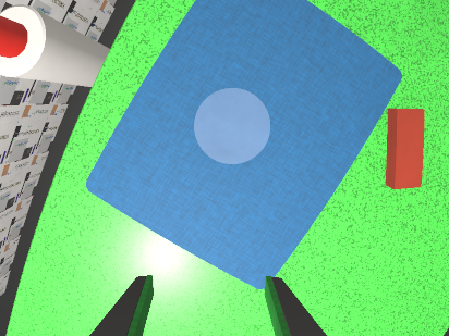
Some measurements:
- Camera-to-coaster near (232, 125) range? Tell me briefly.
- Close to 15.3 inches.
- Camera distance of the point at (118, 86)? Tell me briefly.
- 15.0 inches.
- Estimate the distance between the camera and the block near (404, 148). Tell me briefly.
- Approximately 15.0 inches.
